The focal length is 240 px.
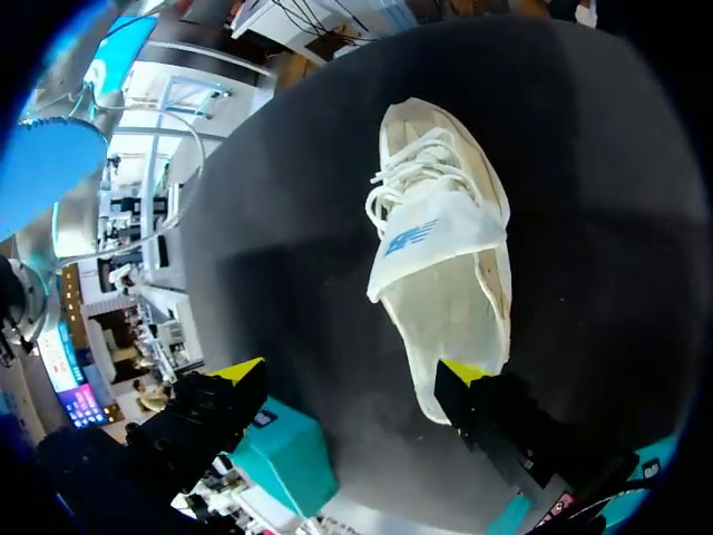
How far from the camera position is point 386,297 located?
0.496ft

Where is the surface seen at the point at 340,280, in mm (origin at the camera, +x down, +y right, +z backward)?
(10, -18, -316)

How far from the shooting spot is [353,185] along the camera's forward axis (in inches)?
11.10

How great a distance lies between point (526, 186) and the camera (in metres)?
0.174

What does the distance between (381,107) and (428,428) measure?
43.5 cm

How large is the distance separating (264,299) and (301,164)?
253 mm

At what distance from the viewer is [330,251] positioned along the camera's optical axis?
317 mm

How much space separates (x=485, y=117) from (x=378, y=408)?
0.406 m

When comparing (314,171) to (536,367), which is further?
(314,171)

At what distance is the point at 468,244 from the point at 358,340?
262 millimetres

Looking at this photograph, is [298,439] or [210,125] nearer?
[298,439]

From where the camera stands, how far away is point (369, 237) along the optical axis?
0.923 feet

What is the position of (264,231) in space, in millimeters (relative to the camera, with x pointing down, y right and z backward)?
(-74, -159, -393)

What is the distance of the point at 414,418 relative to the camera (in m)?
0.282

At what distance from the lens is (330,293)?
329mm

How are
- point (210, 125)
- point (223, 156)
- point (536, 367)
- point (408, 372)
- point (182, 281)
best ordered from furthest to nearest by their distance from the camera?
1. point (182, 281)
2. point (210, 125)
3. point (223, 156)
4. point (408, 372)
5. point (536, 367)

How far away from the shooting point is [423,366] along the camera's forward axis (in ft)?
0.557

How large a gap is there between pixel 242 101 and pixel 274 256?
86.90 inches

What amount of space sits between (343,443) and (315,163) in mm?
495

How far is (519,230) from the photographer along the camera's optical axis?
0.613 ft

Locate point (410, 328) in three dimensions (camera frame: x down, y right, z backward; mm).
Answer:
(42, 43, -173)

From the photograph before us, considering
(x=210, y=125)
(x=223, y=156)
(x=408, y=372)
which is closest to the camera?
(x=408, y=372)

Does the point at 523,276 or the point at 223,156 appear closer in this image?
the point at 523,276
